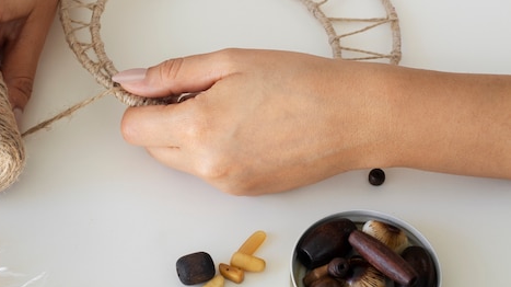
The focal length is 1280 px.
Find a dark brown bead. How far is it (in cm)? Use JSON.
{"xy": [383, 257], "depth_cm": 69.1}
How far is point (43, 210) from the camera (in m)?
0.75
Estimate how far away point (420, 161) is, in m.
0.76
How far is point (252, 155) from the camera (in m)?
0.74
